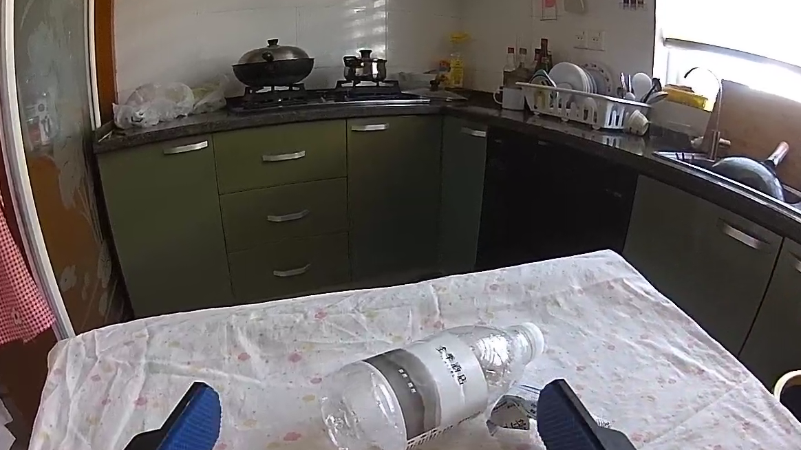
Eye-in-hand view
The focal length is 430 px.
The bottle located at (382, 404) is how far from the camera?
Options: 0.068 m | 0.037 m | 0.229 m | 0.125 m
0.229 m
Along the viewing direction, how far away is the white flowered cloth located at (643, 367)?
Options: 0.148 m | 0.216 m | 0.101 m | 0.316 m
0.316 m
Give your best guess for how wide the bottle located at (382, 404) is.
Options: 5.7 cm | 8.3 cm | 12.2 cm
5.7 cm
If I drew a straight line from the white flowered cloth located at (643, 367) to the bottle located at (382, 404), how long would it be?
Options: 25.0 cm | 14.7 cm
25.0 cm
